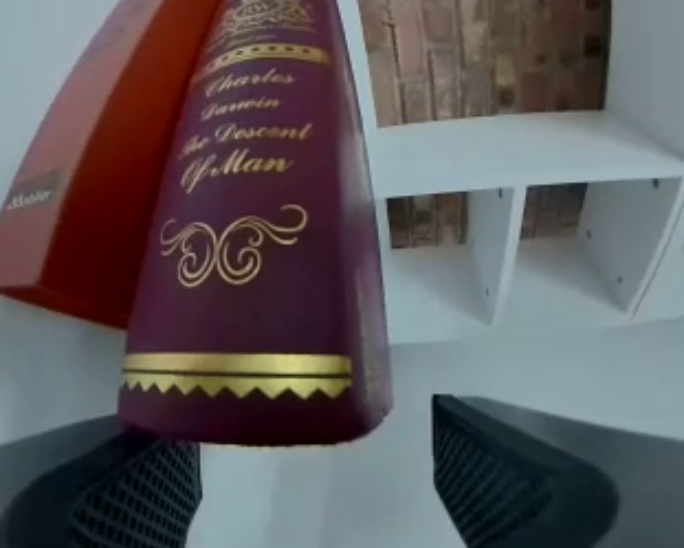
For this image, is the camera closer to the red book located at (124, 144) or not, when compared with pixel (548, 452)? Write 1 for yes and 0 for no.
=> 0
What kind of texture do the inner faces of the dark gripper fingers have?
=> They have a grid-like, crosshatched texture.
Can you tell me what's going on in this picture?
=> A close-up shows a purple copy of Charles Darwin's The Descent of Man beside a red book-like object, with two dark gripper fingers below and white shelving with a brick-patterned backing behind.
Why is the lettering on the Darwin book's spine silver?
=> The lettering on that spine is actually gold, not silver.
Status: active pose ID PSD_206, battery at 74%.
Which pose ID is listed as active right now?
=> The active pose ID is PSD_206.
